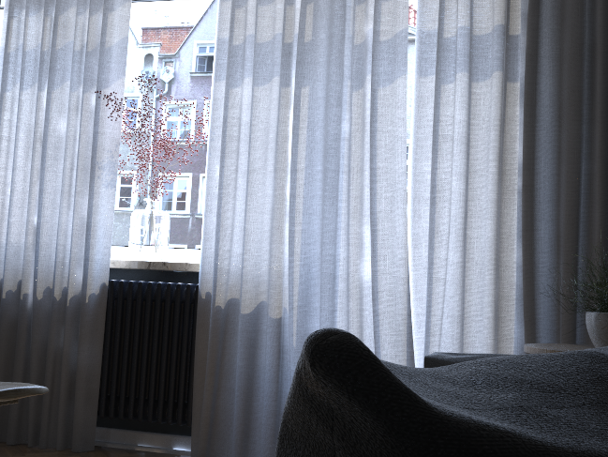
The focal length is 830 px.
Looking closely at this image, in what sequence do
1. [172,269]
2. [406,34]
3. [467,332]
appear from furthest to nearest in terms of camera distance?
[172,269], [406,34], [467,332]

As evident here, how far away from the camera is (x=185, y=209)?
159 inches

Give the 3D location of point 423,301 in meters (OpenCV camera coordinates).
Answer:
(0.47, 0.29, 3.24)

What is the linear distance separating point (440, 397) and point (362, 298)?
285cm

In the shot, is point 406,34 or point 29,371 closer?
point 406,34

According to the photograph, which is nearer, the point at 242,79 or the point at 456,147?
the point at 456,147

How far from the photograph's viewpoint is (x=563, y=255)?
10.1ft

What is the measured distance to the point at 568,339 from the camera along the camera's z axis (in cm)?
302

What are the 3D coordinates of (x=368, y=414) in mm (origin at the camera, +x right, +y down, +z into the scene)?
(29, 84, 375)

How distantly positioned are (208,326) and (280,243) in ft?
1.57

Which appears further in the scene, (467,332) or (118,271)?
(118,271)

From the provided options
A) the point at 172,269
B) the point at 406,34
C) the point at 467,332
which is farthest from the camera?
the point at 172,269

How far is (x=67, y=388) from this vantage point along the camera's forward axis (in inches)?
144

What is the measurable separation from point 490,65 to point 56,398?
233 centimetres

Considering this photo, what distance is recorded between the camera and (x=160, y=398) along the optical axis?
3.57 meters

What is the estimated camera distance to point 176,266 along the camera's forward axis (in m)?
3.72

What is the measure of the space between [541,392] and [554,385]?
0.02m

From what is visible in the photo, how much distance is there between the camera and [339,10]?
341 cm

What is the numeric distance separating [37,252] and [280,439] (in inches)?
136

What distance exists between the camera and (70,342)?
12.0 ft

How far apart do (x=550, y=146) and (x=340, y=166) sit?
83 cm

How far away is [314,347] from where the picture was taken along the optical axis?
0.38 meters

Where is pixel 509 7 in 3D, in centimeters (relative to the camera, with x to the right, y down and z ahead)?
(80, -86, 320)
